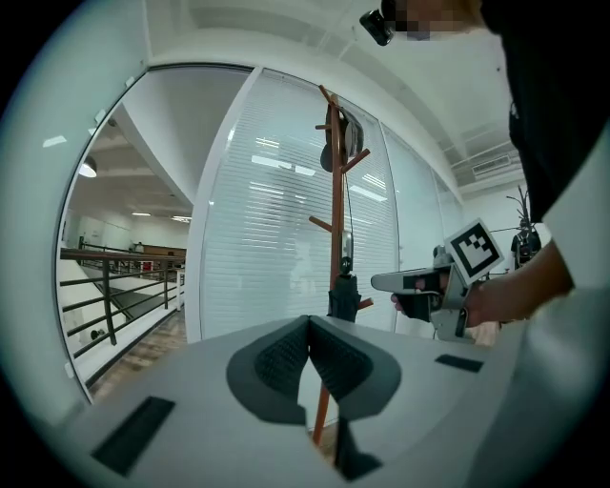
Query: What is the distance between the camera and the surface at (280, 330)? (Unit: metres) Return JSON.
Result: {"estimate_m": 0.08}
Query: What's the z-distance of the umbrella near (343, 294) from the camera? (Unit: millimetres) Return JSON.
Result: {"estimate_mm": 279}
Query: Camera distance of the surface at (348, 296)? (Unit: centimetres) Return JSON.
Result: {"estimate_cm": 28}
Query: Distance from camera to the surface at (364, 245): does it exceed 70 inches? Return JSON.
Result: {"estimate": false}
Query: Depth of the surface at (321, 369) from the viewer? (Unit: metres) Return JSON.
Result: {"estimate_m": 0.08}
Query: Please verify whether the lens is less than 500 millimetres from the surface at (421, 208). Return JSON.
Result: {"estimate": false}
